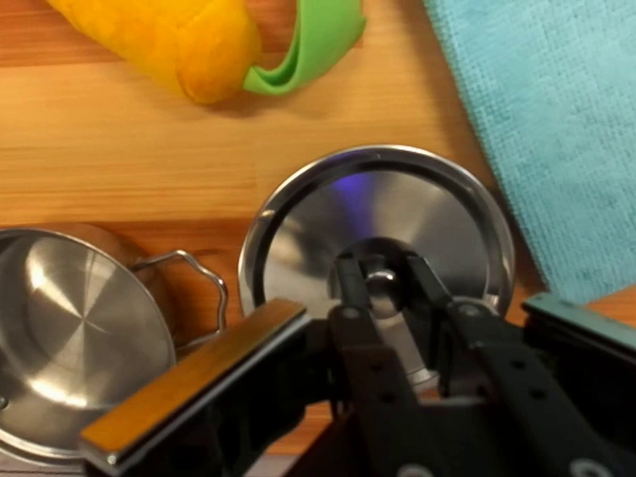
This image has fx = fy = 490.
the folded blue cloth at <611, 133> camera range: 16.4cm
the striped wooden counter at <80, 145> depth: 18.8cm
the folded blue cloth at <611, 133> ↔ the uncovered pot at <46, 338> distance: 23.7cm
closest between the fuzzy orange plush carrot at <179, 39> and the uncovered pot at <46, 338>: The fuzzy orange plush carrot
